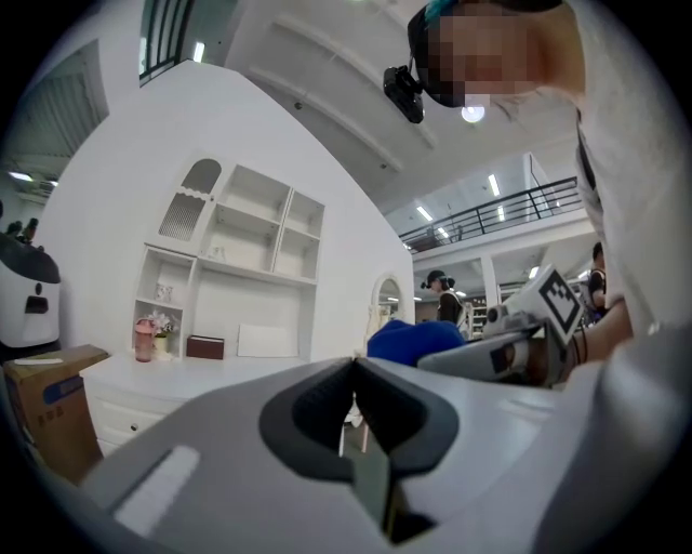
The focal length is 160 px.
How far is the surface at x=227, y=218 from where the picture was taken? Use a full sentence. Seen from the camera, the surface at x=227, y=218 lies at a depth of 2.8 feet.
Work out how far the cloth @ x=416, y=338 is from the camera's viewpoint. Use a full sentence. In camera coordinates, the cloth @ x=416, y=338 has a depth of 0.4 feet.
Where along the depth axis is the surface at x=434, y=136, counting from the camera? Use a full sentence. The surface at x=434, y=136 sits 12.6 feet from the camera.
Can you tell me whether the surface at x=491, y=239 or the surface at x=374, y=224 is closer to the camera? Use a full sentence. In the comparison between the surface at x=491, y=239 and the surface at x=374, y=224, the closer to the camera is the surface at x=374, y=224.
